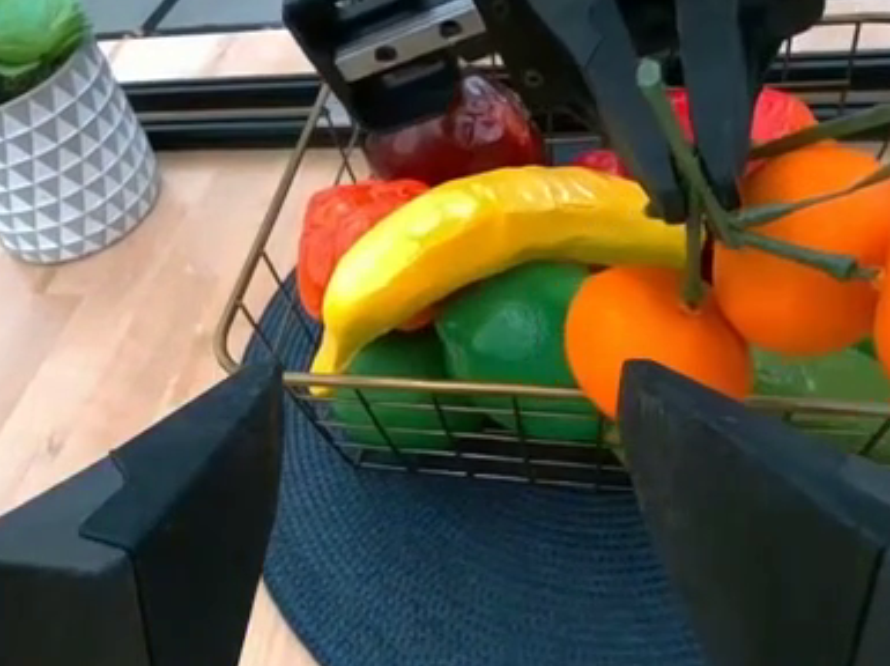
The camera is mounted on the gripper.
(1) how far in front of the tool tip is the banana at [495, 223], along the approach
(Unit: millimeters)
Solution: About 157 millimeters.
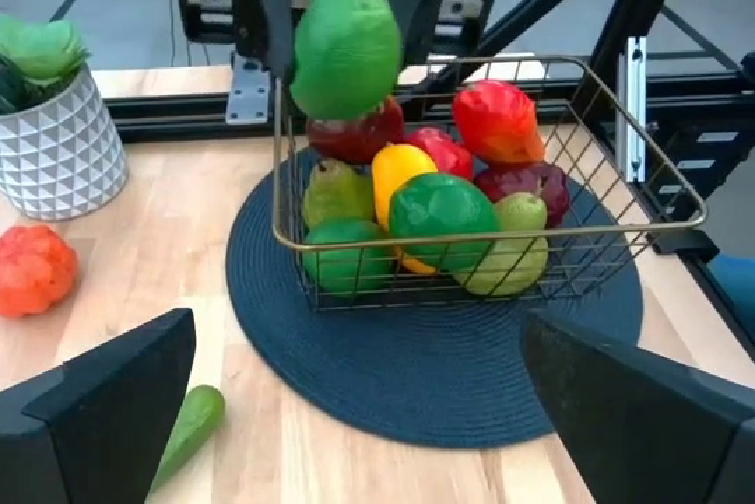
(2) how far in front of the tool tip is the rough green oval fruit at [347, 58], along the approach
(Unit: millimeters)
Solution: About 108 millimeters.
